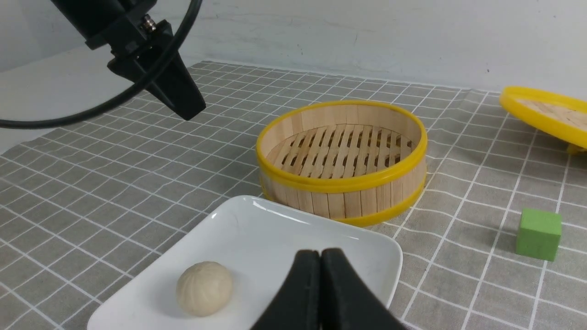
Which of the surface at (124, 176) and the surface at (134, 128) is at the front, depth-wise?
surface at (124, 176)

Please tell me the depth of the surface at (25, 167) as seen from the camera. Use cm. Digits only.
77.3

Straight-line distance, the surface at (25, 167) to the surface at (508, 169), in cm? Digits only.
81.3

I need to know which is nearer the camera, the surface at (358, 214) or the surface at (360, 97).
surface at (358, 214)

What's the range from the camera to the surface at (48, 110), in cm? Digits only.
88.8

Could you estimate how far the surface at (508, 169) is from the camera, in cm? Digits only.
54.7

